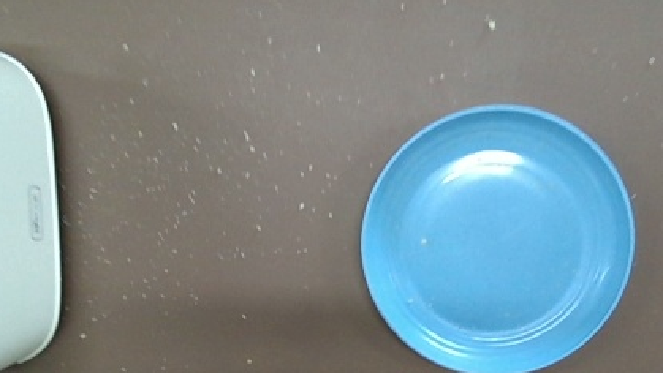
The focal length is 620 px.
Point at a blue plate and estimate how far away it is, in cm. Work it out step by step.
Location: (499, 239)
Edges: (361, 241), (633, 241)
Span in pixels = 633 - 361 = 272 px
Actual span ~ 19.8 cm
Distance = focal length * actual span / span in pixels = 620 * 19.8 / 272 = 45.1 cm
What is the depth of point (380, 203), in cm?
44.7
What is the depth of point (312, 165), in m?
0.462
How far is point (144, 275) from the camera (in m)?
0.471
